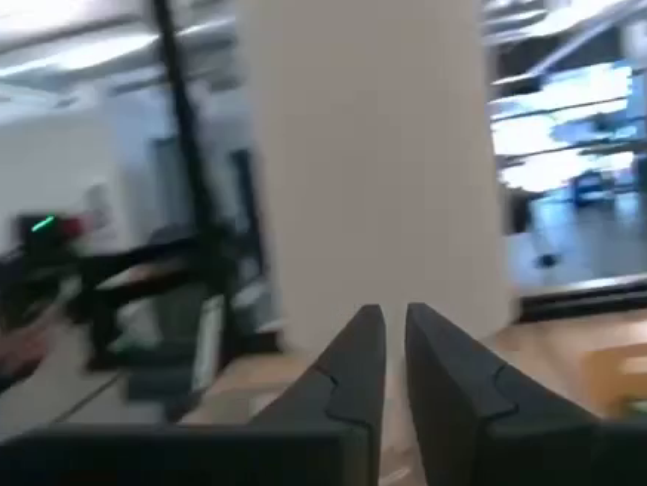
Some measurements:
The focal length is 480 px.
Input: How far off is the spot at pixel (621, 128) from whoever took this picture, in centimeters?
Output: 406.7cm
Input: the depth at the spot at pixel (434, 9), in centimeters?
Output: 27.2cm
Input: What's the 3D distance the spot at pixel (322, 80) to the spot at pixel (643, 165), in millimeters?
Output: 4690mm
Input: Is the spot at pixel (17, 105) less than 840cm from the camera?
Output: yes
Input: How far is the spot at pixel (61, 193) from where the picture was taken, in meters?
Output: 4.130m
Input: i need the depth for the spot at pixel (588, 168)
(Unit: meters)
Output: 4.211m
